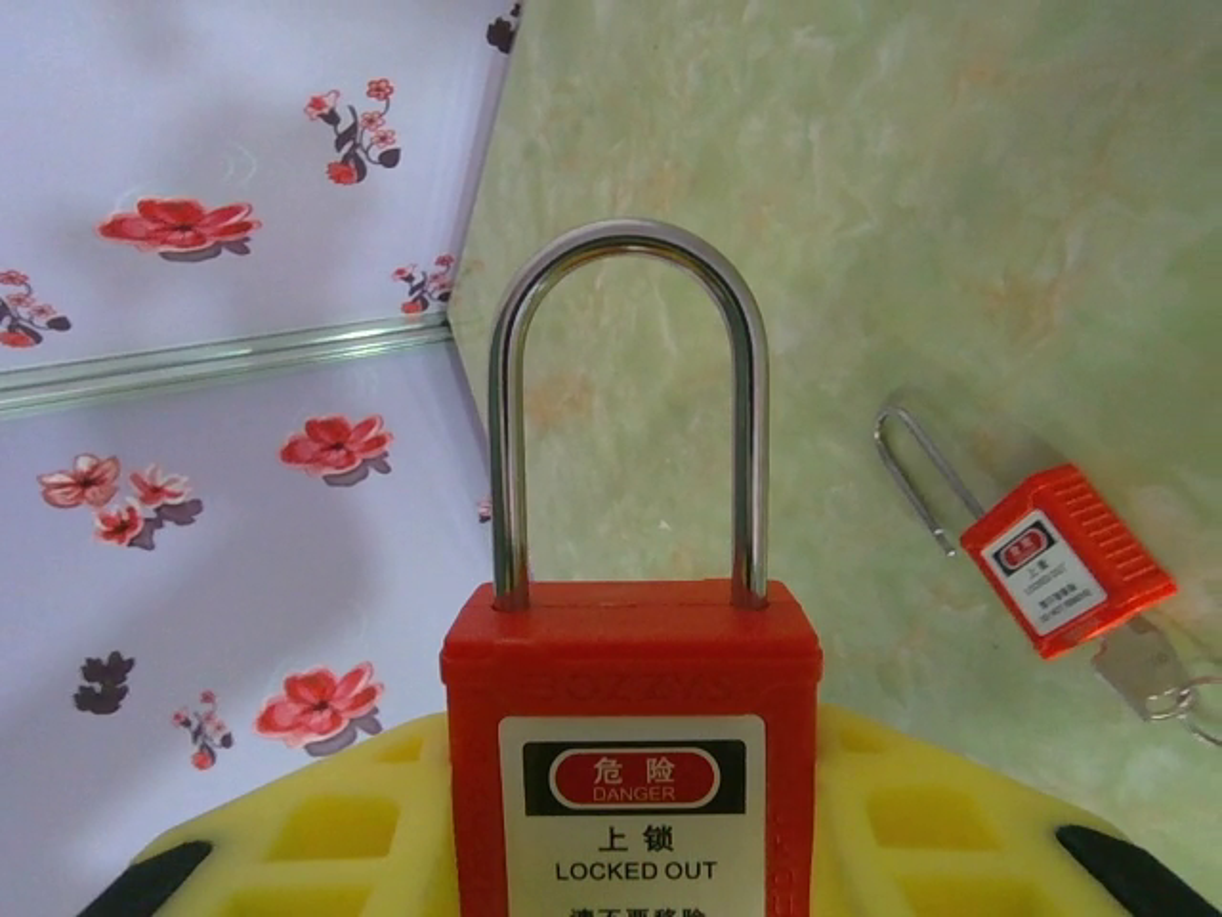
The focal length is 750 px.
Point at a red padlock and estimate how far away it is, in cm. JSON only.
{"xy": [1060, 566], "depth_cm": 21.3}
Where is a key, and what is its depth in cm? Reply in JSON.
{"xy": [1144, 669], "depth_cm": 21.0}
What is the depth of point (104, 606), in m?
0.703
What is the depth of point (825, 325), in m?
0.306
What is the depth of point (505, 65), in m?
0.576
